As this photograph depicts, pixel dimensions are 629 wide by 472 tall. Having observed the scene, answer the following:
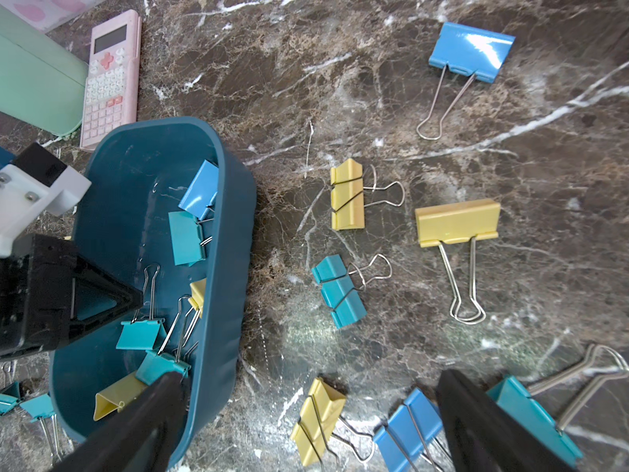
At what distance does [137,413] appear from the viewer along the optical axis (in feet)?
0.233

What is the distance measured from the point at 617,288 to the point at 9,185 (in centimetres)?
41.3

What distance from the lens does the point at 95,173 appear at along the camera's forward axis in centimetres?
24.6

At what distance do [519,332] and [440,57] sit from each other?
0.200 metres

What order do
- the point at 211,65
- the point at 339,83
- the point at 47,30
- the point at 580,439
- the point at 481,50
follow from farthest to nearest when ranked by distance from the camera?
the point at 47,30
the point at 211,65
the point at 339,83
the point at 481,50
the point at 580,439

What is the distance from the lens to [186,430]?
0.175 meters

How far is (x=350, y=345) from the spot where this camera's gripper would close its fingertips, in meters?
0.129

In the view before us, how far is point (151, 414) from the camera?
0.075 metres

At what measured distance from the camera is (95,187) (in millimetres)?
248

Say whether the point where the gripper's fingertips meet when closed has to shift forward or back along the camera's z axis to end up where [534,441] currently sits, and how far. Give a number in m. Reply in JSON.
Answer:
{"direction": "back", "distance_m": 0.030}

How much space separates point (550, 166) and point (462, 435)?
19.2 cm

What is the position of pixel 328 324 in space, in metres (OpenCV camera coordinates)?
(0.011, 0.069, 0.223)

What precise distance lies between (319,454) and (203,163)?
9.91 inches

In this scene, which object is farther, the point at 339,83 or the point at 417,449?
the point at 339,83

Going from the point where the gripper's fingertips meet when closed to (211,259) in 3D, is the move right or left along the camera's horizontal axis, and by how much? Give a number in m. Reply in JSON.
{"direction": "left", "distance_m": 0.072}

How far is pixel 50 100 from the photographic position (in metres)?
0.318

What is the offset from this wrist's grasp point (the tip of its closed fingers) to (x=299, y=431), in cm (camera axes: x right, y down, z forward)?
(-1.0, 9.5, 11.6)

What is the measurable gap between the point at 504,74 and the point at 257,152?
0.214 meters

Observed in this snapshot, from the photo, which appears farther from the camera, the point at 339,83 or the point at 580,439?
the point at 339,83

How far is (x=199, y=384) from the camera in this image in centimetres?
17.7

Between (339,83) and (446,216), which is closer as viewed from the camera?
(446,216)

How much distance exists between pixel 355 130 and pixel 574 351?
0.701 ft

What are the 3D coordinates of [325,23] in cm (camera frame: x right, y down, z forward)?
(1.0, -19.3, 25.9)

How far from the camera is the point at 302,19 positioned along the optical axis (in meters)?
0.268

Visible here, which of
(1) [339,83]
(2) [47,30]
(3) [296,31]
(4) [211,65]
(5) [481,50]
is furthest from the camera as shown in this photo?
(2) [47,30]

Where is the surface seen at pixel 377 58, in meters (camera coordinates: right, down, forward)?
(0.056, -0.148, 0.240)

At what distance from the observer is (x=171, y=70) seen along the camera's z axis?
31.5cm
